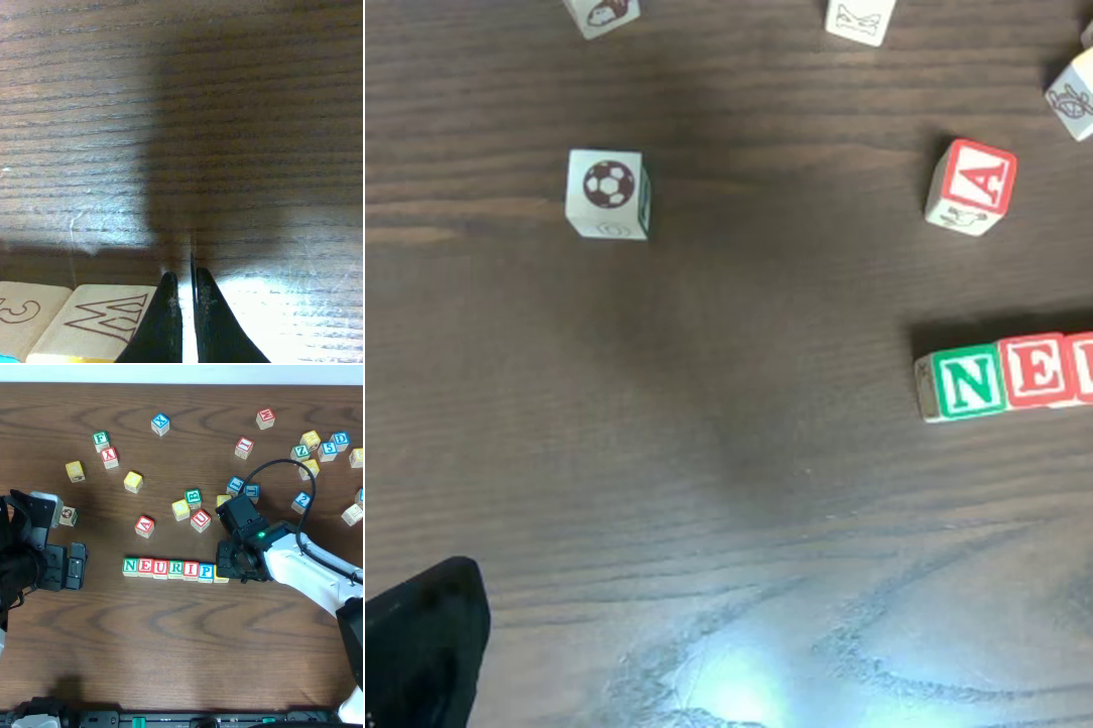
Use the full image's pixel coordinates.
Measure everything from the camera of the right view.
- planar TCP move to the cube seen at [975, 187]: Right 3.0 inches, then up 0.6 inches.
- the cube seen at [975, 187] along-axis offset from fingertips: 8.6 inches.
